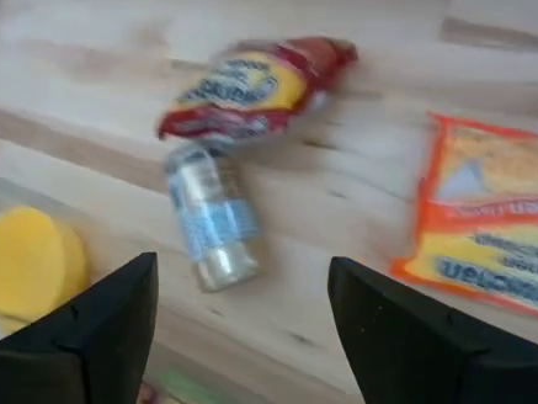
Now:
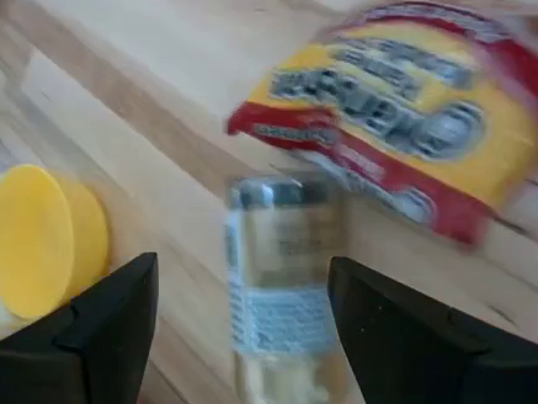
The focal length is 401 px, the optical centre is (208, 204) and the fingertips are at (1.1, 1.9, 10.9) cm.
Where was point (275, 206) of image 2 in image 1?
[194, 162]
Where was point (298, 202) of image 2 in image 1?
[208, 158]
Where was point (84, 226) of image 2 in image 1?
[68, 247]
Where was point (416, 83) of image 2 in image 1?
[249, 75]
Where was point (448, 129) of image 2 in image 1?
[266, 89]
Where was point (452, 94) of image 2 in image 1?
[264, 74]
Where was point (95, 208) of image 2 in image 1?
[73, 236]
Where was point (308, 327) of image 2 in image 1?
[232, 223]
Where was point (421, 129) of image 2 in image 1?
[255, 94]
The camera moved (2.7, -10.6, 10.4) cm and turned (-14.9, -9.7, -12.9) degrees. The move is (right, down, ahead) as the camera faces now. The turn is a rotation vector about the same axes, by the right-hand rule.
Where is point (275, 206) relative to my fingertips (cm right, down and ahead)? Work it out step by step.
Same point in image 1: (194, 162)
Lens distortion: small
Corrected for the turn = (194, 162) rotated by (14.9, 9.7, 12.9) degrees = (286, 56)
Shift in y = 56 − 206 = -150 px
Pixels from centre = 56 − 204 = -148 px
Depth = (focal length × move down − pixels from centre × move ahead) ÷ shift = (401 × (-10.6) − (-148) × 10.4) ÷ (-150) = (-4250.6 − (-1539.2)) ÷ (-150) = -2711.4 ÷ (-150) = 18.1 cm
Right of the camera = (x − centre x) × depth ÷ focal length = (275 − 208) × 18.1 ÷ 401 = 3.0 cm
Down from the camera = (y − centre y) × depth ÷ focal length = (206 − 204) × 18.1 ÷ 401 = 0.1 cm
From the fingertips = (right, down, depth) − fingertips = (3.0, 0.1, 18.1) − (1.1, 1.9, 10.9) = (1.9, -1.8, 7.2) cm
Between the fingers? no
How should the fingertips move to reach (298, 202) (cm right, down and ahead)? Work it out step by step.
Same point in image 1: (208, 158)
Lens distortion: small
Corrected for the turn = (208, 158) rotated by (14.9, 9.7, 12.9) degrees = (302, 55)
Shift in y = 55 − 202 = -147 px
Pixels from centre = 55 − 204 = -149 px
Depth = (focal length × move down − pixels from centre × move ahead) ÷ shift = (401 × (-10.6) − (-149) × 10.4) ÷ (-147) = (-4250.6 − (-1549.6)) ÷ (-147) = -2701 ÷ (-147) = 18.4 cm
Right of the camera = (x − centre x) × depth ÷ focal length = (298 − 208) × 18.4 ÷ 401 = 4.1 cm
Down from the camera = (y − centre y) × depth ÷ focal length = (202 − 204) × 18.4 ÷ 401 = -0.1 cm
From the fingertips = (right, down, depth) − fingertips = (4.1, -0.1, 18.4) − (1.1, 1.9, 10.9) = (3.0, -2.0, 7.5) cm
Between the fingers? no
